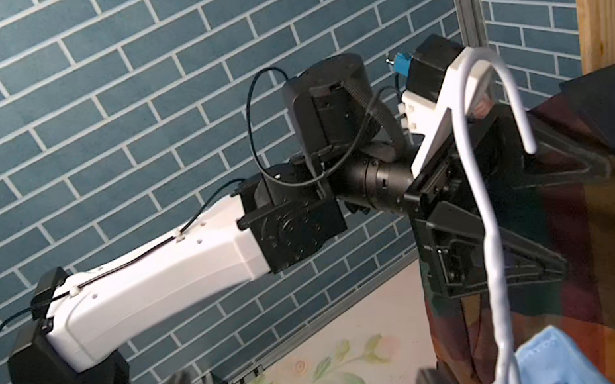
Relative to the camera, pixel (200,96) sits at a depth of 26.7 in.
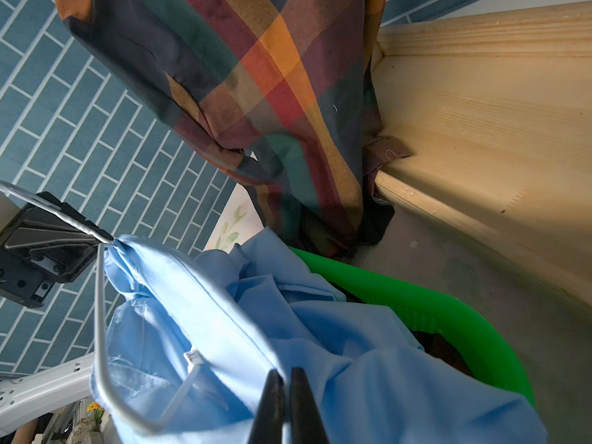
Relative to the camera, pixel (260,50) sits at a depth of 12.4 in.
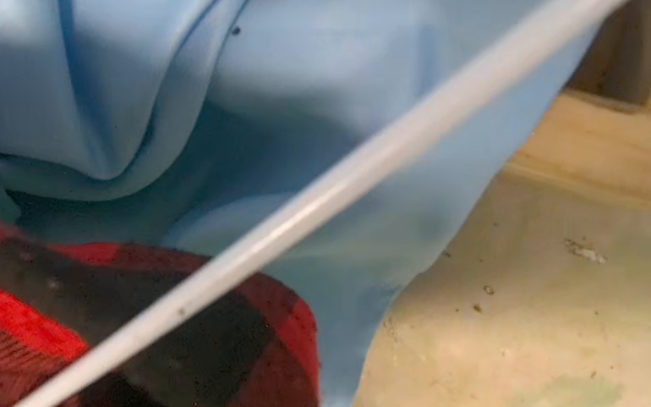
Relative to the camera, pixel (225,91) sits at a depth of 5.3 in.
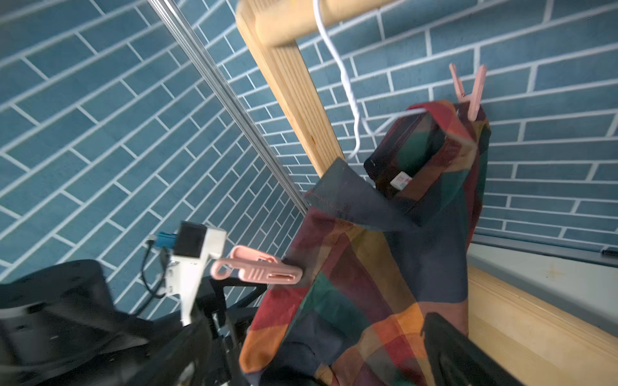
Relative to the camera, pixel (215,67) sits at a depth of 21.6 in.
